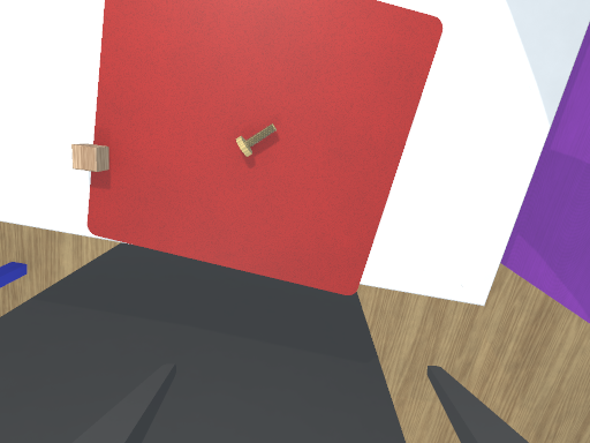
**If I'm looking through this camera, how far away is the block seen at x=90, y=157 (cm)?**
about 38.0 cm

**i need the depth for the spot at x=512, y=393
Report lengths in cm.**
about 154.8 cm

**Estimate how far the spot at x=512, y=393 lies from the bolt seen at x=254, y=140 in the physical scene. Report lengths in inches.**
about 71.4 in

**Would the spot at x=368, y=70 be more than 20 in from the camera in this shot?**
no

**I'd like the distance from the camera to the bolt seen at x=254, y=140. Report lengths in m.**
about 0.383 m

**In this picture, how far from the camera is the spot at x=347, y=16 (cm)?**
about 36.0 cm

